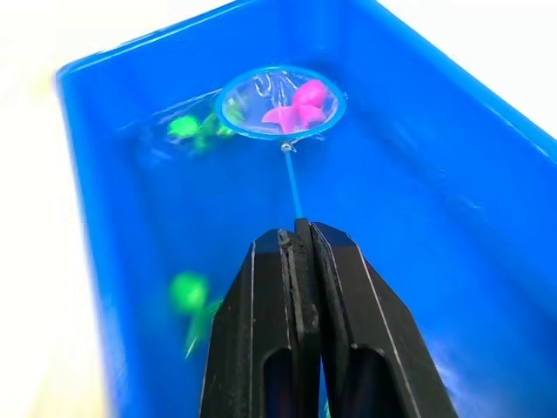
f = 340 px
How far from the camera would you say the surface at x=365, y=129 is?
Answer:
roughly 8.7 in
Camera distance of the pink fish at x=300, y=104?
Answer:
roughly 7.5 in
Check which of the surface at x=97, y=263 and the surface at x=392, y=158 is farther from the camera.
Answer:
the surface at x=392, y=158
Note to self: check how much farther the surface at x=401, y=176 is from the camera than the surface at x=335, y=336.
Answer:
roughly 5.5 in
